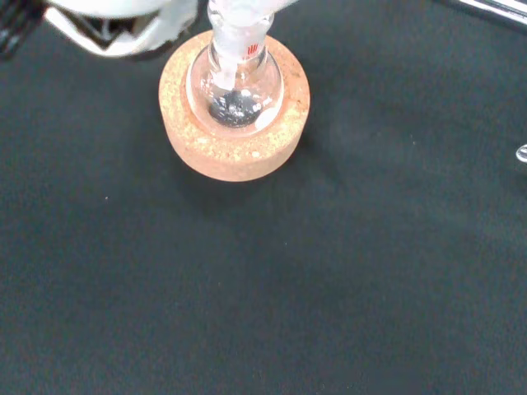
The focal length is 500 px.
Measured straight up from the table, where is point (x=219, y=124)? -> Around 31 mm.
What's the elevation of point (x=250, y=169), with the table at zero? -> Around 15 mm.
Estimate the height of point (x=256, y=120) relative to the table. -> Around 32 mm.
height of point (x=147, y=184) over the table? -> Around 0 mm.
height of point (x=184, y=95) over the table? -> Around 31 mm.
